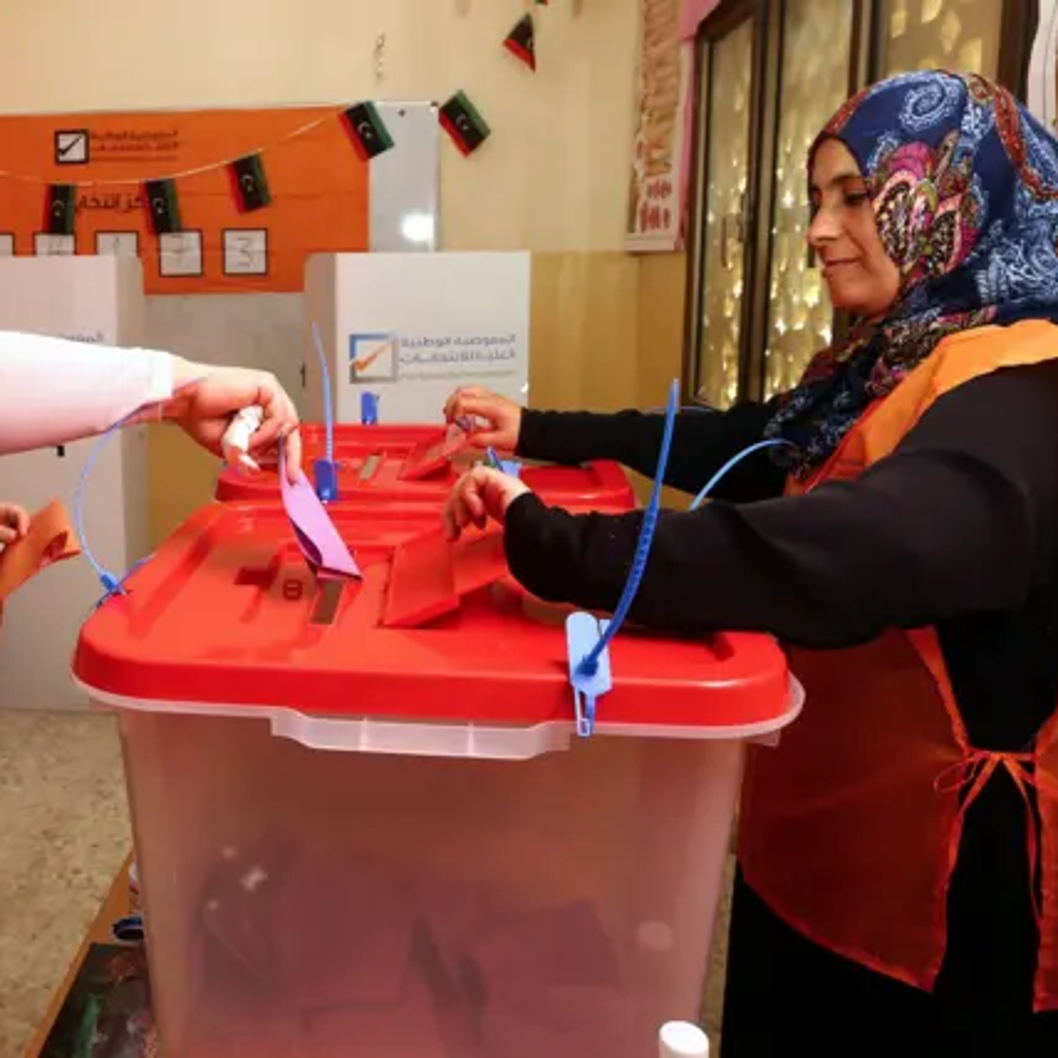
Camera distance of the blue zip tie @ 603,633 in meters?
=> about 1.09 meters
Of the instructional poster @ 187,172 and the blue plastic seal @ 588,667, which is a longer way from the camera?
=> the instructional poster
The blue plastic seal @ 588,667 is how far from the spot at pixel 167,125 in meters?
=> about 3.28 meters
